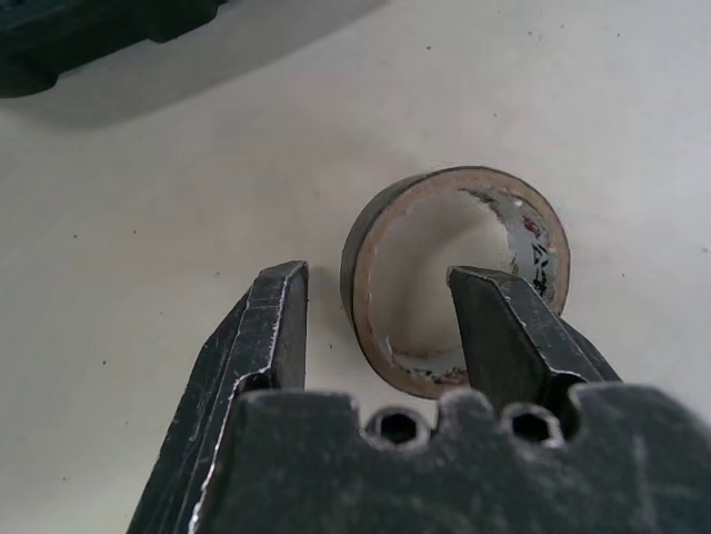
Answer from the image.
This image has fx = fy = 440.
Question: Quick check: how far is the small black tape roll at (477, 176) from the surface at (121, 239)?
(A) 5 centimeters
(B) 9 centimeters
(C) 15 centimeters
(D) 3 centimeters
Answer: B

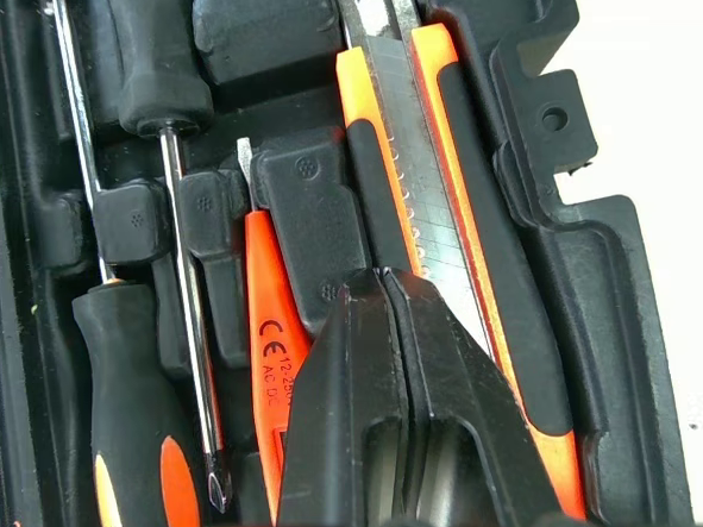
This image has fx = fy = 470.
Question: Quick check: how far is the surface at (510, 334) from the utility knife at (439, 176)?
Answer: 4 centimeters.

